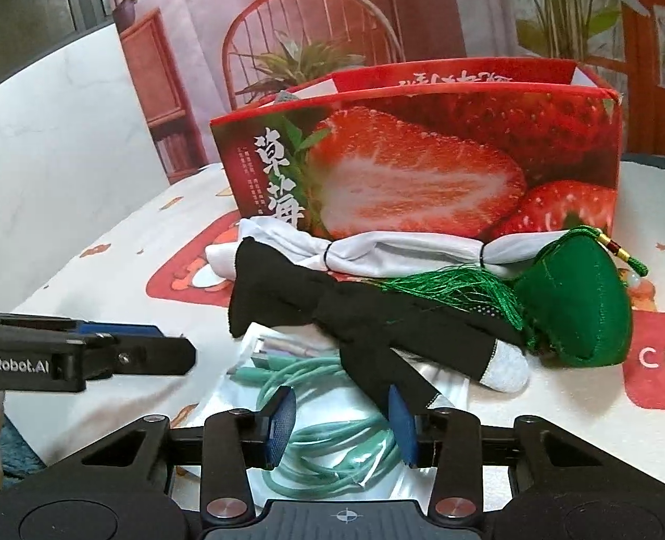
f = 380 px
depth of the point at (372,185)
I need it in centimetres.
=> 26.8 cm
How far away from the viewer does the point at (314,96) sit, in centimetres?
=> 42.6 cm
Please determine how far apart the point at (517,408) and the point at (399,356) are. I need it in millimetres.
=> 66 mm
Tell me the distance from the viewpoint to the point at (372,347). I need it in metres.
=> 0.195 m
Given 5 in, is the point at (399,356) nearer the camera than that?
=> nope
